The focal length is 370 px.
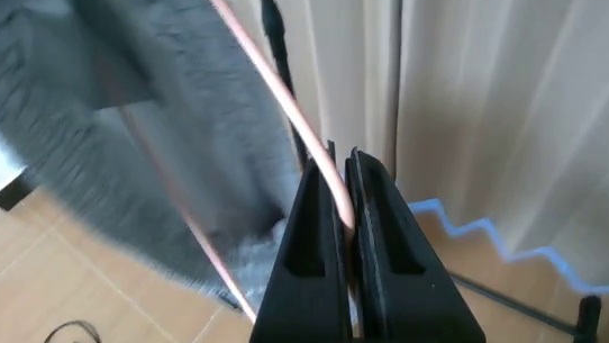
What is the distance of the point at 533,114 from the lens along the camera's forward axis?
71.4cm

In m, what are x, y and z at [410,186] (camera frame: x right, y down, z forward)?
(0.327, 0.046, 1.114)

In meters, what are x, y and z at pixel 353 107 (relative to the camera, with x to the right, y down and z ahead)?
(0.140, -0.181, 1.040)

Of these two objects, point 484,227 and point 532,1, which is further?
point 484,227

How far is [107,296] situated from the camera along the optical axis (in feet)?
4.054

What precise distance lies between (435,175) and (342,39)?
0.466 meters

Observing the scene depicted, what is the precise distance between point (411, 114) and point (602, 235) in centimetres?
52.1

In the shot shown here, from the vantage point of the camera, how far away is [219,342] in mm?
1082

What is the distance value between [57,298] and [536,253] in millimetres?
1549

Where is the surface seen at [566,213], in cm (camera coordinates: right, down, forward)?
(62.8, 9.9, 84.6)

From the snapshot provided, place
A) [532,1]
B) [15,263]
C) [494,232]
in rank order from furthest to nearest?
[15,263] → [494,232] → [532,1]

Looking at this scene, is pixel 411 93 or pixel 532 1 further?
pixel 411 93

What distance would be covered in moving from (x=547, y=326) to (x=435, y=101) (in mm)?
673

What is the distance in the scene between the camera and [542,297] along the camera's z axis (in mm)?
977

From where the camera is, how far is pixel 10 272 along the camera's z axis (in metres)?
1.366

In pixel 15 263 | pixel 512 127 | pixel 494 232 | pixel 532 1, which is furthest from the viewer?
pixel 15 263

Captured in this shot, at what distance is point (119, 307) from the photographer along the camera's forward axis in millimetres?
1203

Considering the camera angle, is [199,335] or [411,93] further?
[199,335]

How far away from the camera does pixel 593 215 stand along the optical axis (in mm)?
803

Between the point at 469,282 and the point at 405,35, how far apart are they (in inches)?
28.97

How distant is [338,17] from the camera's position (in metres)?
0.813

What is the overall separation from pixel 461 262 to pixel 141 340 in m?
1.009

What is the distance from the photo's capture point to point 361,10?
0.730 meters
